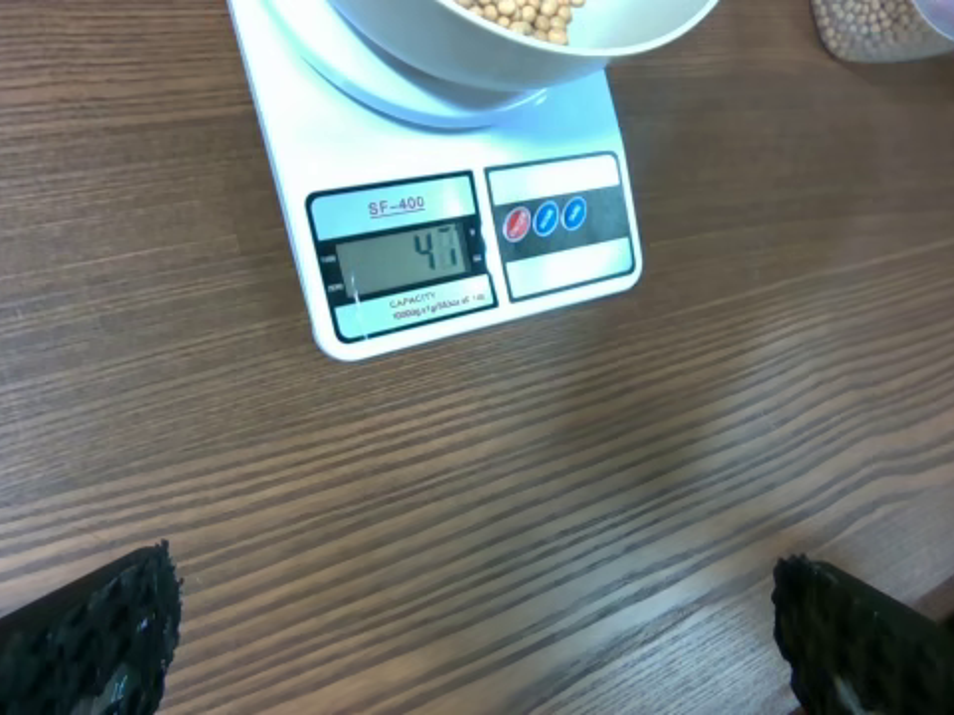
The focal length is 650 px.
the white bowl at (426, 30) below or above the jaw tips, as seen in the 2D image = above
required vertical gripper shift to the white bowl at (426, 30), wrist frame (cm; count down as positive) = -7.6
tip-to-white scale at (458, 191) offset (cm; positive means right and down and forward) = -1.4, -2.0, 18.5
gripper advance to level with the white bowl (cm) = 13.6
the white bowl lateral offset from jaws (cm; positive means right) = -1.9
